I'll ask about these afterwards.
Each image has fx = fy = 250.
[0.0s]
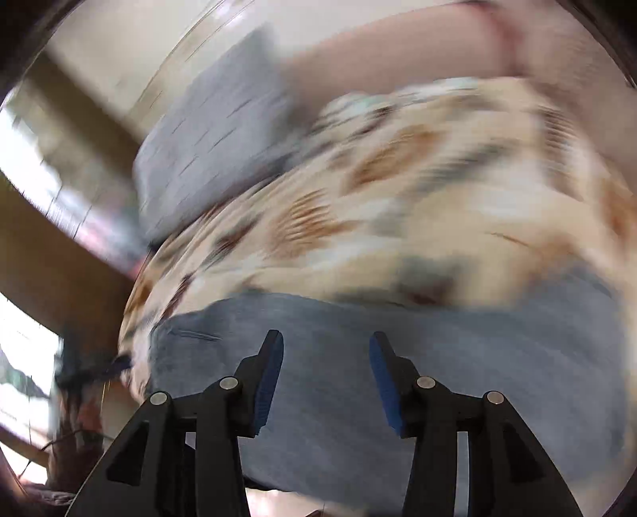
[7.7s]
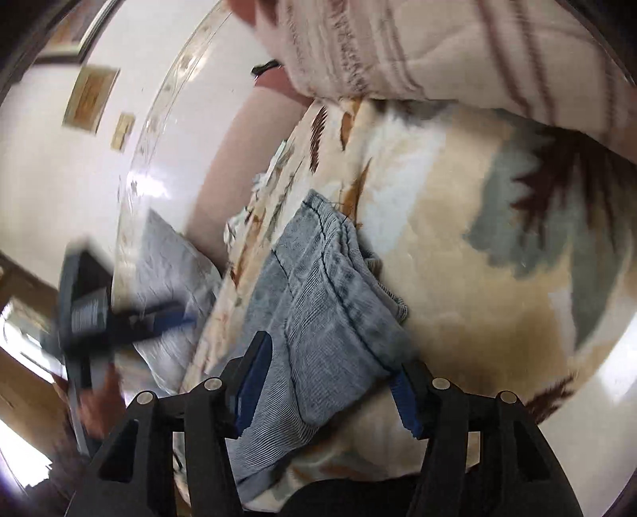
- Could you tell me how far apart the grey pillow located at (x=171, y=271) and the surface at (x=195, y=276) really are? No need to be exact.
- around 3 inches
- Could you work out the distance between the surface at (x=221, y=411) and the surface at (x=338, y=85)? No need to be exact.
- around 13 inches
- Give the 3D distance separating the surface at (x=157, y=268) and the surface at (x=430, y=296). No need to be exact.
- around 31 inches
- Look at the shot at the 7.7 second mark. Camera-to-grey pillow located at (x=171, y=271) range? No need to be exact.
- around 25 inches
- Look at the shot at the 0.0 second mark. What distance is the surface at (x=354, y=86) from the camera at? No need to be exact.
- around 18 inches
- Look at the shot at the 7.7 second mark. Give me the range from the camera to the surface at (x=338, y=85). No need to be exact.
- around 9 inches
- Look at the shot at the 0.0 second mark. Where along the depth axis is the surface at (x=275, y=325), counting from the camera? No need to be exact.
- around 10 inches
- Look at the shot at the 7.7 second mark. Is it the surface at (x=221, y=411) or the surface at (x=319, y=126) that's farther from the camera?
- the surface at (x=319, y=126)
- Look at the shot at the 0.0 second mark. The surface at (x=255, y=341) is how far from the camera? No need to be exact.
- around 10 inches
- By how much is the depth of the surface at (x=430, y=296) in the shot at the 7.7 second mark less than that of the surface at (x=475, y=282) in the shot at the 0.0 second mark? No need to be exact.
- 3 inches
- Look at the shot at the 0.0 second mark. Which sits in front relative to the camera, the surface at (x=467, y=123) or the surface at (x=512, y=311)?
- the surface at (x=512, y=311)
